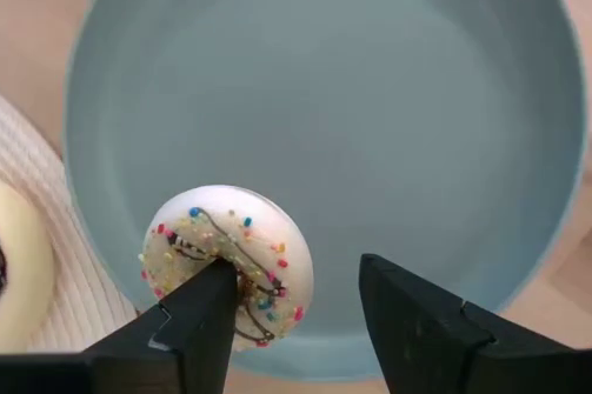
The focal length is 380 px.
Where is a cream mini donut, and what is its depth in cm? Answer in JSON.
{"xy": [237, 253], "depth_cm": 9.5}
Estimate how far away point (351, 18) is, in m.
0.141
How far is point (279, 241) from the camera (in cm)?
9.5
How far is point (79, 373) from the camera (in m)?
0.034
